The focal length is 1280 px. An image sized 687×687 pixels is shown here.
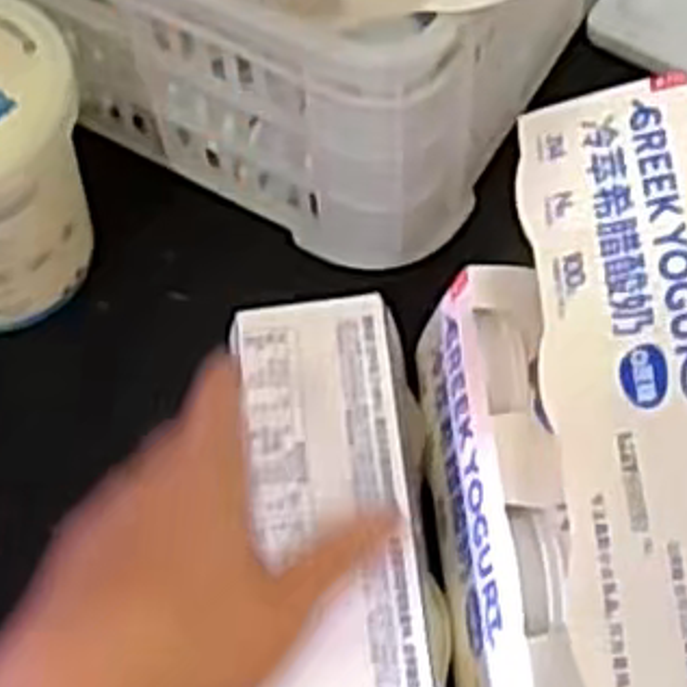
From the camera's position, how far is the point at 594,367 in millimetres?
493

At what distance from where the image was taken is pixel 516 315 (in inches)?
21.11

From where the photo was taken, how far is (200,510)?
0.402 metres

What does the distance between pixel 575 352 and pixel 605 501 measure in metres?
0.063

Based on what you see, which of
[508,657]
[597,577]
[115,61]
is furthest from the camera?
[115,61]

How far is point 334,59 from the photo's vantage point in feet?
1.728

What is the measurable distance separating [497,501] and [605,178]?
0.140 meters

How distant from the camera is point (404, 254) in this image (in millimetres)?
654

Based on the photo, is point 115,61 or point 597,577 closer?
point 597,577

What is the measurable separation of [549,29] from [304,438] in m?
0.282

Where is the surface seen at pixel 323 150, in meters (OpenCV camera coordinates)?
(-0.009, -0.090, 0.594)

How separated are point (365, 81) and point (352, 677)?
0.235m

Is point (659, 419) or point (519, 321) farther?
point (519, 321)

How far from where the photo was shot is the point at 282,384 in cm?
57.2

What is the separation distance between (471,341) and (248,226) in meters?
0.166

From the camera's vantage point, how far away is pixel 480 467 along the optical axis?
536mm

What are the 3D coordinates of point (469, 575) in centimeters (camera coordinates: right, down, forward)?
(5.2, 9.3, 54.0)

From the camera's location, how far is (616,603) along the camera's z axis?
0.449 meters

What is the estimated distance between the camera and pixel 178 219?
661mm

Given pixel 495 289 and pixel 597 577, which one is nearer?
pixel 597 577

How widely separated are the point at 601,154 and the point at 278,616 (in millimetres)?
253

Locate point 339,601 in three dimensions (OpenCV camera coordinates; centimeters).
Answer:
(-0.1, 9.9, 52.3)

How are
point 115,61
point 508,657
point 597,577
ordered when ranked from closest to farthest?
point 597,577
point 508,657
point 115,61
